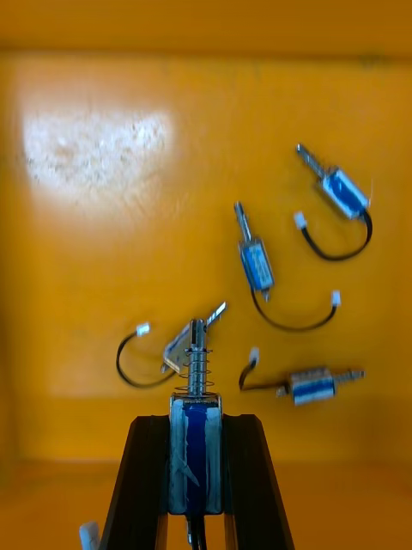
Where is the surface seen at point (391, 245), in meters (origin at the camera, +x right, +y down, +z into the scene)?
(0.124, -0.014, 0.213)

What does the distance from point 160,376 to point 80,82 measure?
0.19 m

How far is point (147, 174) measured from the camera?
0.20 m

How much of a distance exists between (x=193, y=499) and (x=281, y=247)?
155 millimetres

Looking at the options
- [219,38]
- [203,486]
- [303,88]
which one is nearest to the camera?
[203,486]

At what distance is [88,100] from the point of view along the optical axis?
0.19m

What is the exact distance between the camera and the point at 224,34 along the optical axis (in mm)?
169

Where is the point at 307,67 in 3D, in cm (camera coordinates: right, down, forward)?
(6.3, -11.4, 19.2)

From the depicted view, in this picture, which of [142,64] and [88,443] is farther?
[88,443]

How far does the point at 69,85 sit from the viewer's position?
19.2 centimetres

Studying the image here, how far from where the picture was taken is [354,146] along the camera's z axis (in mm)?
201

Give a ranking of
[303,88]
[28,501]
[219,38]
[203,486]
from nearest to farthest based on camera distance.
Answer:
[203,486] → [219,38] → [303,88] → [28,501]

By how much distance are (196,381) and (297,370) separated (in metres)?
0.15

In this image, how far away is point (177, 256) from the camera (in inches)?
8.39

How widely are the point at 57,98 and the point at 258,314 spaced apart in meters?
0.18

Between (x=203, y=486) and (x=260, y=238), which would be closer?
(x=203, y=486)

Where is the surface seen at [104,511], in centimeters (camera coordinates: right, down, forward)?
(-5.9, 15.4, 21.0)

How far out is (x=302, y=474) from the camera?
238mm

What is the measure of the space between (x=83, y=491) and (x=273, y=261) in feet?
0.65

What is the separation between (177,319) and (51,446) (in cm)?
13.4

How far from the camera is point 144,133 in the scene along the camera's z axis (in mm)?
198

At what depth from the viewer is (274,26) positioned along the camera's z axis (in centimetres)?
16.1

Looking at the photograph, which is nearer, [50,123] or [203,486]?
[203,486]
